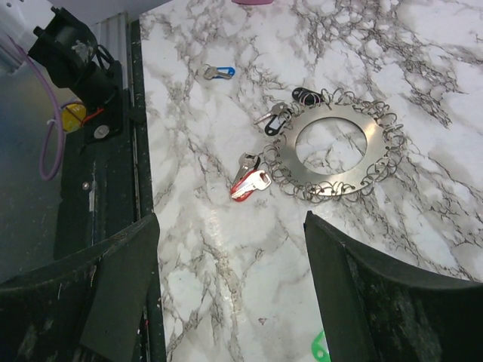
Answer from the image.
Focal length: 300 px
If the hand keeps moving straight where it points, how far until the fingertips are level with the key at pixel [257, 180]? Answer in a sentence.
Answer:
That'd be 16.3 centimetres.
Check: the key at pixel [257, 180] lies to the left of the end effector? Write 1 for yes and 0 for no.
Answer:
0
